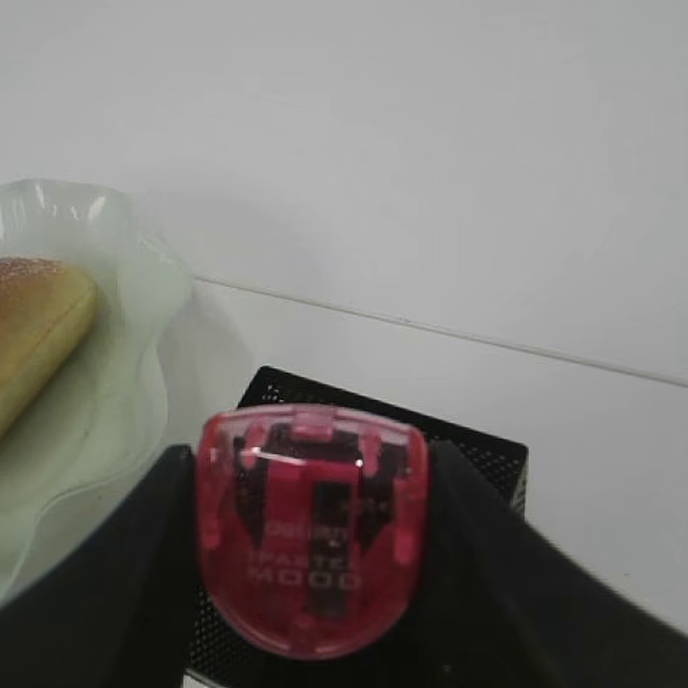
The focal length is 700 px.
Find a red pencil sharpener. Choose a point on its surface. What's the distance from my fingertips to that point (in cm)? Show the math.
Where the fingertips would meet: pixel (304, 464), depth ≈ 12.1 cm
Red pencil sharpener: pixel (311, 543), depth ≈ 10.7 cm
Ahead = object depth - fingertip depth = 10.7 - 12.1 = -1.4 cm
Right of the fingertips ≈ 0.1 cm
Down from the fingertips ≈ 0.9 cm
Total distance = √(ahead² + right² + down²) = √((-1.4)² + 0.1² + 0.9²) = 1.7 cm
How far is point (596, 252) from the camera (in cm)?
32.1
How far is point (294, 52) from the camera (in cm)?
47.2
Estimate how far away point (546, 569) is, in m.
0.080
